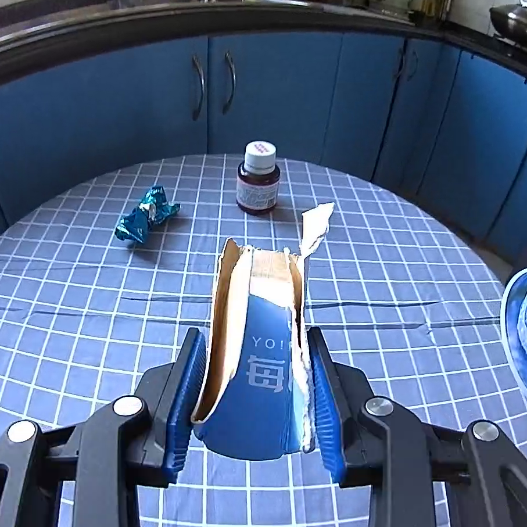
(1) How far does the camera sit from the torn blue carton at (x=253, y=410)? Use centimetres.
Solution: about 9.2 centimetres
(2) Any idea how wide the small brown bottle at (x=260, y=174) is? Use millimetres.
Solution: about 43 millimetres
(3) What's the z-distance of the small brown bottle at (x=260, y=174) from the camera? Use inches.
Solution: about 13.9 inches
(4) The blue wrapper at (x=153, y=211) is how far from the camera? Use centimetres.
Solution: about 33.9 centimetres
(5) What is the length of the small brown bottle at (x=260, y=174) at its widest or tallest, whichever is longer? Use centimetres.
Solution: about 7.6 centimetres
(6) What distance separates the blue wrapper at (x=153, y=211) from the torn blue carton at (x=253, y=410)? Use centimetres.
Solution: about 27.9 centimetres
